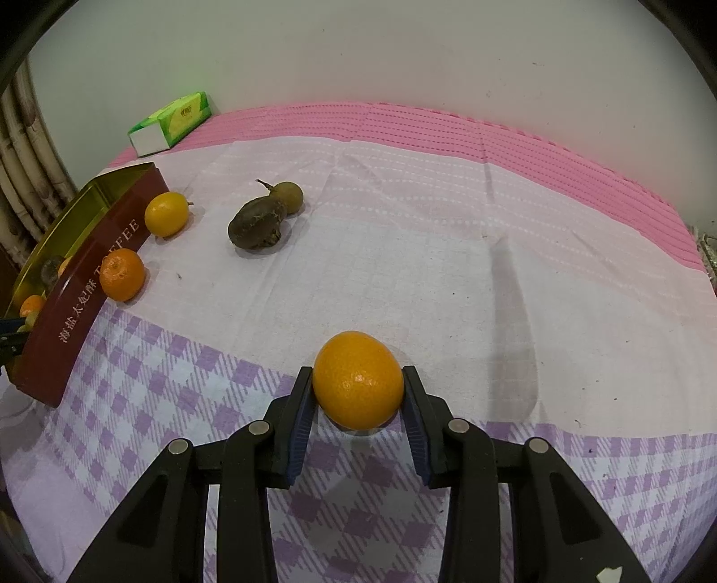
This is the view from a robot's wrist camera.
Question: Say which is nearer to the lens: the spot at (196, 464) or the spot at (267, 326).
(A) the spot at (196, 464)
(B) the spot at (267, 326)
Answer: A

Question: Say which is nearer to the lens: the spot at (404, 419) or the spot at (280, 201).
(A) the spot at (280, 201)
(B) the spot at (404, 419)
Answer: B

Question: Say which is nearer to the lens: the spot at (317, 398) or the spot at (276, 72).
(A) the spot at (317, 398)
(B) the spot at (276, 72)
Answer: A

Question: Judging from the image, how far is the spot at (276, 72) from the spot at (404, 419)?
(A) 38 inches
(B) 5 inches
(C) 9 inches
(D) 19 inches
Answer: D

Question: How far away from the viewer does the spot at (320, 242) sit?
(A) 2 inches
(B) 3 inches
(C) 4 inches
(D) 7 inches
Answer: D

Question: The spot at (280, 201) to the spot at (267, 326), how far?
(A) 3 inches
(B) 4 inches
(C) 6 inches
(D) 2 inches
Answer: A

